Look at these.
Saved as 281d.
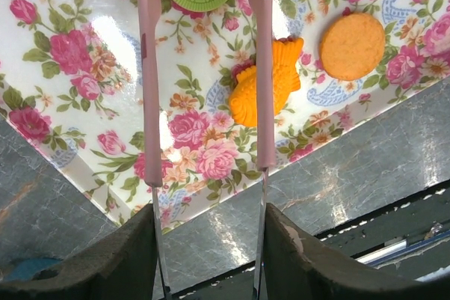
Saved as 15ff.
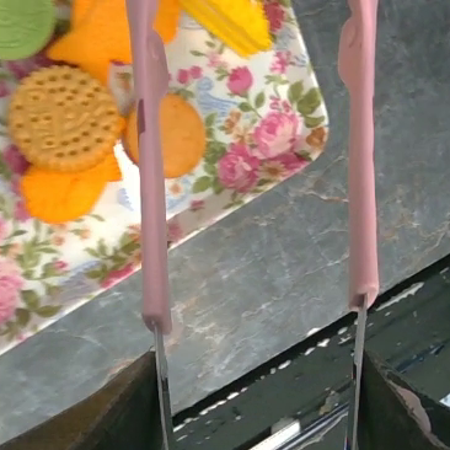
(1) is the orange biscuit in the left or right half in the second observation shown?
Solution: Left.
